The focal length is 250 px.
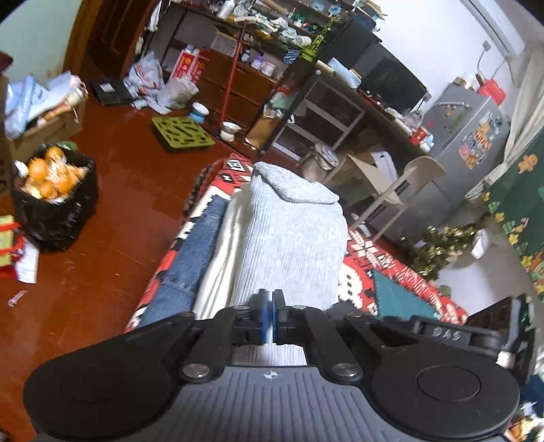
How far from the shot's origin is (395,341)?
0.247 feet

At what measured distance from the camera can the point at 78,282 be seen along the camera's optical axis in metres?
0.580

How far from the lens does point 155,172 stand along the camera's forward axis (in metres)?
1.034

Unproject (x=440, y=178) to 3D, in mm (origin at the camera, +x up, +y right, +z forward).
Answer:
(420, 1213, 1495)

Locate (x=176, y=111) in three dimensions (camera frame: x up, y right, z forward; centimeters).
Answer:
(85.3, -63.8, 148.2)

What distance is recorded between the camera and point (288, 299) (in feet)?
0.599

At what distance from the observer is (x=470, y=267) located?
4.554 ft

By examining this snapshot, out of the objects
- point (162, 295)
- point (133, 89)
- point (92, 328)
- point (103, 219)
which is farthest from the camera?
point (133, 89)

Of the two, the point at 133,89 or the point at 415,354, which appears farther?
the point at 133,89

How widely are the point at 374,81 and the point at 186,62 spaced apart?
1.413 metres

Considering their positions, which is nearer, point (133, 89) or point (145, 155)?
point (145, 155)

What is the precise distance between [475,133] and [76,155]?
2139 millimetres

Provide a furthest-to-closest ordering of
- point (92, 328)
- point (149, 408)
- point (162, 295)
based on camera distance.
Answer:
point (92, 328) → point (162, 295) → point (149, 408)

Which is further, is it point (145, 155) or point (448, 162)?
point (448, 162)

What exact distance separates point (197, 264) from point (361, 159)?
174.2cm

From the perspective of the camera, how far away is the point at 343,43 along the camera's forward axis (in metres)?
1.171

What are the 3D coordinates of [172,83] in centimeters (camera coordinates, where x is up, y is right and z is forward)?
(105.7, -67.5, 141.3)

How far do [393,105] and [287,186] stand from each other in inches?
78.74

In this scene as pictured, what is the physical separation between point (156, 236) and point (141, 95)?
1.230 meters

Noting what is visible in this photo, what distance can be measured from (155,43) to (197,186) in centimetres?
188.1

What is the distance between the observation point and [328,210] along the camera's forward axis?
0.283 metres

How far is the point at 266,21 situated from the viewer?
1200 millimetres

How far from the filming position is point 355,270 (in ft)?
1.482
